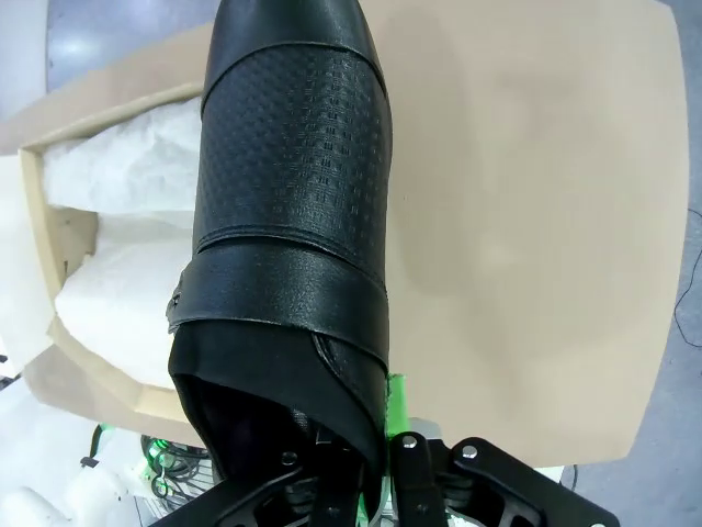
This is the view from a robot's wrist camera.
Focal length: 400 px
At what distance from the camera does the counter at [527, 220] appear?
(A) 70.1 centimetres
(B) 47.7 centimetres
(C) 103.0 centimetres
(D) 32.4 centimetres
D
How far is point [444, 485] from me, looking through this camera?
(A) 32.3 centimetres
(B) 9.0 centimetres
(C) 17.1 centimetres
B
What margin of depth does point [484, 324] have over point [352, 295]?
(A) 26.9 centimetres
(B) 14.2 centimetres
A
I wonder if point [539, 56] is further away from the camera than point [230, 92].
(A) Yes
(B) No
A
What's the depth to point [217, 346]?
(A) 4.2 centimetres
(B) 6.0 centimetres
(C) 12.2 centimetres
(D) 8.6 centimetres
D
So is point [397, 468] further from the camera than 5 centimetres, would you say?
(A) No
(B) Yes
B
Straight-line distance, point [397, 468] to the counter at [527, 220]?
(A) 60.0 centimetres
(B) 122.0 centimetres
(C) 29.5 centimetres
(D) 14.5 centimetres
C
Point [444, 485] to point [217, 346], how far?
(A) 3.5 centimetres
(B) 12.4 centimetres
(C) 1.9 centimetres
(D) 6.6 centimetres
D
